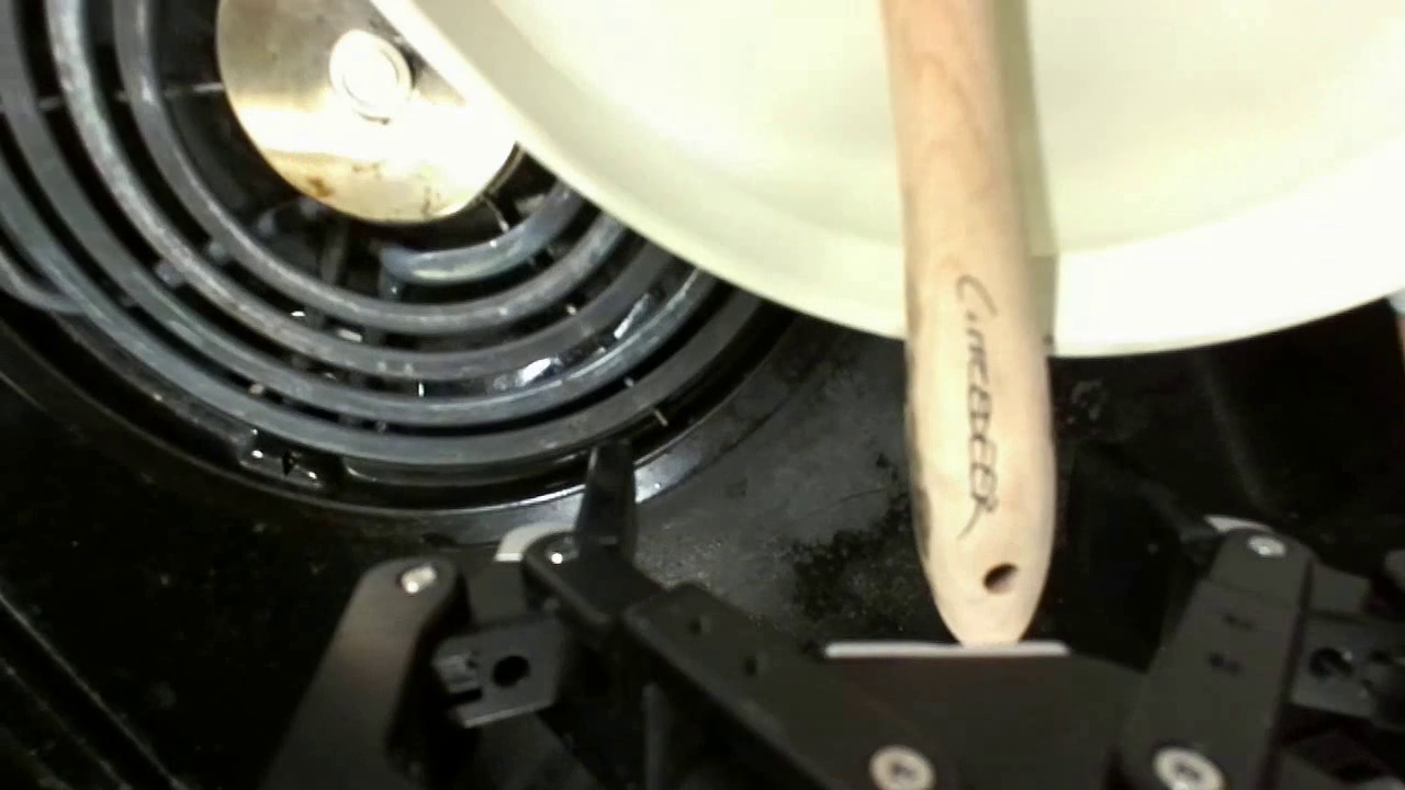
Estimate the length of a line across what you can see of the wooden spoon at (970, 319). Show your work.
Actual size ≈ 2.2 cm
Edges: (907, 324), (1046, 315)
Size in the image = √((1046 - 907)² + (324 - 315)²) = 139 px
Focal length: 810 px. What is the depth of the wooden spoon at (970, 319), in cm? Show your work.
Depth = focal length · actual size / size in the image = 810 · 2.2 / 139 = 12.8 cm
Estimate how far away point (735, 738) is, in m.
0.077
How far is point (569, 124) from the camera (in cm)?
13.0
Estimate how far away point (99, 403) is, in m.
0.196
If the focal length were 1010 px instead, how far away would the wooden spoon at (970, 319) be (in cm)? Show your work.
Depth = focal length · actual size / size in the image = 1010 · 2.2 / 139 = 16.0 cm
